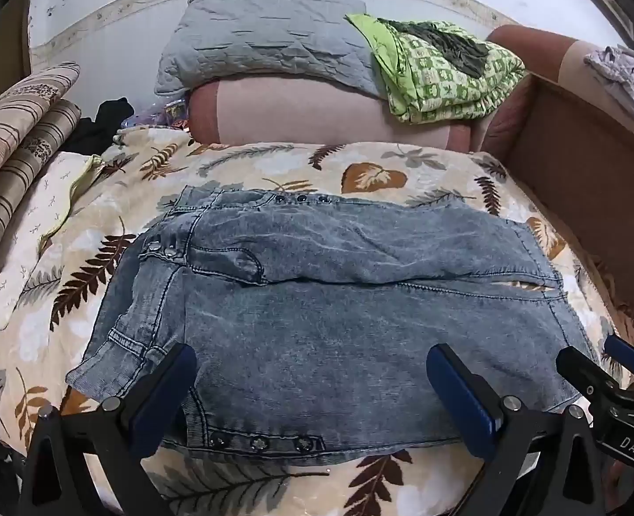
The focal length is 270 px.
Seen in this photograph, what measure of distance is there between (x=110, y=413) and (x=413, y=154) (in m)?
0.70

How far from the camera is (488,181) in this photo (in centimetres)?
54.5

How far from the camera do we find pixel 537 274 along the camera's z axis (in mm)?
317

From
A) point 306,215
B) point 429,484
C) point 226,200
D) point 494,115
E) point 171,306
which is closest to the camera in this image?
point 429,484

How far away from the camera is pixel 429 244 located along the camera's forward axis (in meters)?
0.32

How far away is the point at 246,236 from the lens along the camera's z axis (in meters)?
0.29

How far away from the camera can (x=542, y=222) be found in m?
0.43

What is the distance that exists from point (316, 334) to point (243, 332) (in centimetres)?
6.7

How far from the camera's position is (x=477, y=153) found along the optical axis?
2.193 feet

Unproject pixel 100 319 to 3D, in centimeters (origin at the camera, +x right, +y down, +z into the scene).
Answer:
(-24.1, 6.6, 22.6)

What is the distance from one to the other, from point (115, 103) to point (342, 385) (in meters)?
1.05

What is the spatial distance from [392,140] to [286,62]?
1.100 feet

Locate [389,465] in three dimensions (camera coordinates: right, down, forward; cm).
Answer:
(6.2, 16.9, 16.9)

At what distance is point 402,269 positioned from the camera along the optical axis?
291 millimetres

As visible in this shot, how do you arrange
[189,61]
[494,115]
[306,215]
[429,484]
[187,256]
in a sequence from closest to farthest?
[429,484] < [187,256] < [306,215] < [189,61] < [494,115]

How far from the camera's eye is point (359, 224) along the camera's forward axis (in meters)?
0.38

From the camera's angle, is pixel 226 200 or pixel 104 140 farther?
pixel 104 140

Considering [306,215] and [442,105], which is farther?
[442,105]

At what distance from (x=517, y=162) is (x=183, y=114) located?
0.99 metres

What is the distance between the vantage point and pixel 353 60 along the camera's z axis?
0.53m

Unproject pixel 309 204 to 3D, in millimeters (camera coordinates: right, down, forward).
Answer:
(-11, -78, 395)

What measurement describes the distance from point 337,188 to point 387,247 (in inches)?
6.94

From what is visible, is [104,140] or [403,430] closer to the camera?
[403,430]
